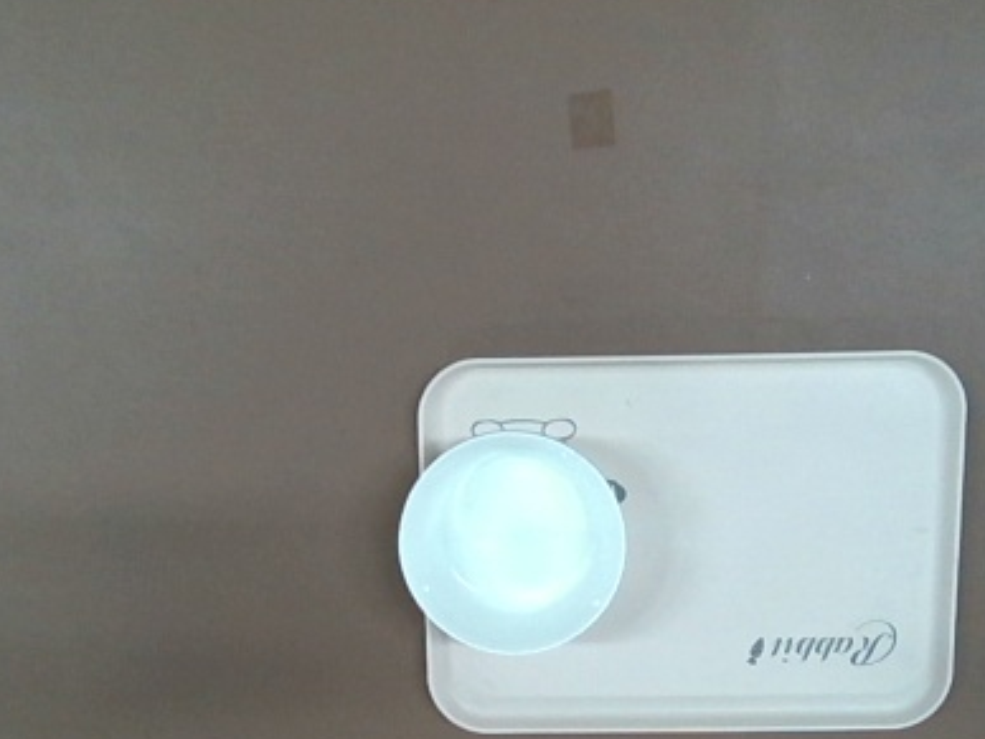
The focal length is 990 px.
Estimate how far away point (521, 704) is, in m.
0.587
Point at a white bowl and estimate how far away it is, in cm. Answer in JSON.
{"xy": [511, 547], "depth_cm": 55.5}
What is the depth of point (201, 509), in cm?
57.6
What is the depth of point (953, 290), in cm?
54.0
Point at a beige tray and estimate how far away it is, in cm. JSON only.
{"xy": [828, 542], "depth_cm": 56.4}
